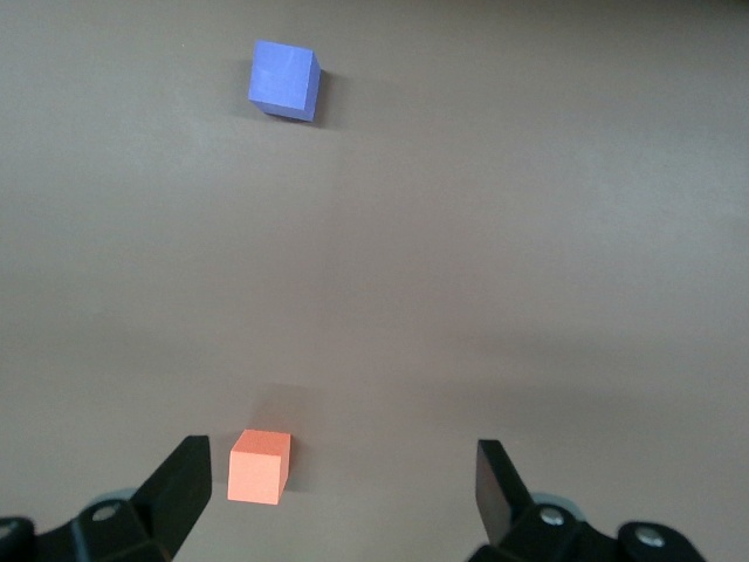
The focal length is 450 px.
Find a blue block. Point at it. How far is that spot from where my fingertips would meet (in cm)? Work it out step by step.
Where the fingertips would meet: at (347, 447), depth ≈ 16.4 cm
Blue block: at (284, 81), depth ≈ 46.2 cm
Forward = object depth − fingertip depth = 46.2 − 16.4 = 29.8 cm
Right of the fingertips ≈ -8.4 cm
Down from the fingertips ≈ -26.6 cm
Distance = √(forward² + right² + down²) = √(29.8² + (-8.4)² + (-26.6)²) = 40.8 cm
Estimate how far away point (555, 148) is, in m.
0.531
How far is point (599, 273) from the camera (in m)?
0.553
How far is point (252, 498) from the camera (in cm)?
53.5
